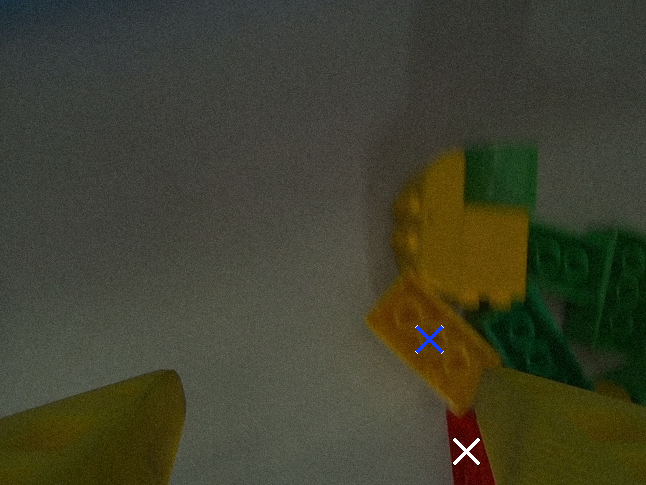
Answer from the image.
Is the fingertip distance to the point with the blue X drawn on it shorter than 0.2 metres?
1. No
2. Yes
2

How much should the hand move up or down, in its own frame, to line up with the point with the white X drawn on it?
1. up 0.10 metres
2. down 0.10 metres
2

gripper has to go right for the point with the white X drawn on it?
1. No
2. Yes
2

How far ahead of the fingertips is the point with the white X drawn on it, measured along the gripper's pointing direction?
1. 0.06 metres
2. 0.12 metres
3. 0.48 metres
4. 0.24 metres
1

